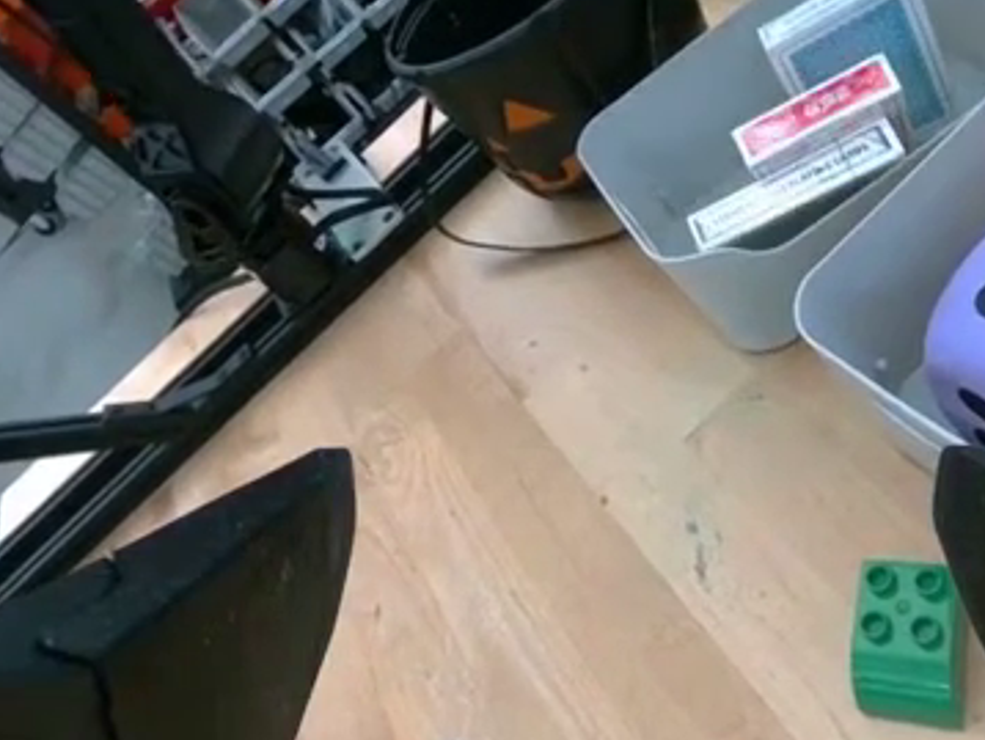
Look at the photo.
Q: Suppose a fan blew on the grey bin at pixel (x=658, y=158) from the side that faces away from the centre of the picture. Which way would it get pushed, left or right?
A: left
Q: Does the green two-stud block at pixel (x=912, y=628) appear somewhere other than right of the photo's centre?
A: no
